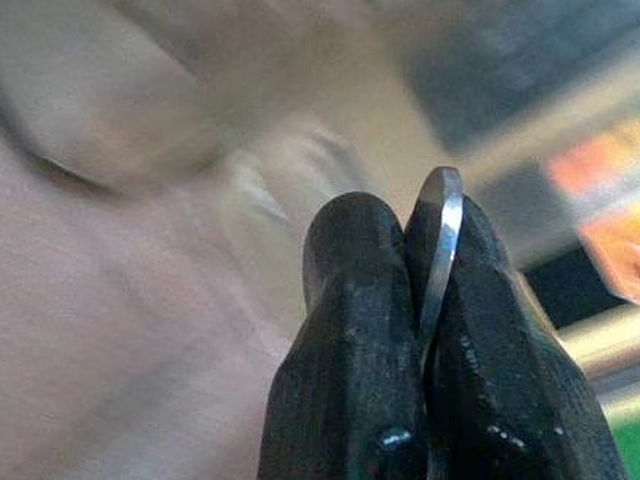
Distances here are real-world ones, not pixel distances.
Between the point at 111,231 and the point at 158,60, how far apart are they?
61 millimetres

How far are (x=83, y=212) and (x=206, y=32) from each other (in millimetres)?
71

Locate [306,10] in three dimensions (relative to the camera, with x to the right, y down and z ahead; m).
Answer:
(-0.003, -0.050, 0.126)

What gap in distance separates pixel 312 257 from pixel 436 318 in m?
0.021

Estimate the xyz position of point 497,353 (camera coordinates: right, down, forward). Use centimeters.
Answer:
(1.9, 1.2, 6.1)

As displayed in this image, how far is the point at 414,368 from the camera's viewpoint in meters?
0.062

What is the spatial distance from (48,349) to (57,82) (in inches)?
2.59

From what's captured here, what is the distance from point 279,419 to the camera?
61mm

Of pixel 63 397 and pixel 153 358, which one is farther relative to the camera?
pixel 153 358

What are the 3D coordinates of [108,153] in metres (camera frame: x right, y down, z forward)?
(-0.055, -0.023, 0.157)

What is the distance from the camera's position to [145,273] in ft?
0.592

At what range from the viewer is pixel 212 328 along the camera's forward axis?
0.627 feet

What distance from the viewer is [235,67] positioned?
139 mm

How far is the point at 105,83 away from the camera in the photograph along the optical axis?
144mm

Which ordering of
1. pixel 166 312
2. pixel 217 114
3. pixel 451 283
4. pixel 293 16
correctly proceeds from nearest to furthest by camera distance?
pixel 451 283 → pixel 293 16 → pixel 217 114 → pixel 166 312

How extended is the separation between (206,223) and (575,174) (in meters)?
0.139

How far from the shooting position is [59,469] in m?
0.139

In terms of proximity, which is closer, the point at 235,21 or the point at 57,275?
the point at 235,21

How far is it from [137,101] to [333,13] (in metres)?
0.054

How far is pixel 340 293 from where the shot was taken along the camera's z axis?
0.066m

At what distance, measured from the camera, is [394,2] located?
130 mm

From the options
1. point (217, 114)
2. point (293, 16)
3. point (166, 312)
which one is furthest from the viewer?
point (166, 312)

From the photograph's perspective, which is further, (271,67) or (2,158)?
(2,158)
